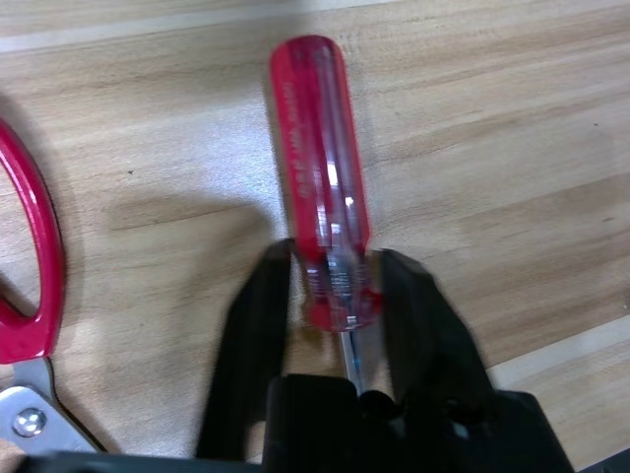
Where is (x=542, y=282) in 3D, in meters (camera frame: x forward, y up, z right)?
(0.134, -0.014, 0.083)

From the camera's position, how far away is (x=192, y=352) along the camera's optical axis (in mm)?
116

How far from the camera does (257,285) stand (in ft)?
0.296

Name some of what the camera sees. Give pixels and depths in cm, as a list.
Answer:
- slim red-handled screwdriver [321, 176]: 10.5 cm

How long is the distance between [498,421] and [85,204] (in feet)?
0.380

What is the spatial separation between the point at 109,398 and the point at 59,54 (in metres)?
0.102

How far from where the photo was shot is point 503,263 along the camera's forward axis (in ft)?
0.434

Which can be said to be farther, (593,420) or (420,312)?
(593,420)

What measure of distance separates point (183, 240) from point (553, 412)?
0.139 meters

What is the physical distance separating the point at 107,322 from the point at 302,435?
0.081 meters

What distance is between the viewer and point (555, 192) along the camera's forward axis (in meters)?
0.136

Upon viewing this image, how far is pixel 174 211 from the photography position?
0.116 m

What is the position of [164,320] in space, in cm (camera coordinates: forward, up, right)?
(11.5, -2.3, -4.3)

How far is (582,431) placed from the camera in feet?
0.447

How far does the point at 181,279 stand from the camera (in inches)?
4.57

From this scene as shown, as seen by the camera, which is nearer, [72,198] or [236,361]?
[236,361]

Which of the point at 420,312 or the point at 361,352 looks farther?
the point at 361,352

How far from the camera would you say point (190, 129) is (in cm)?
11.7
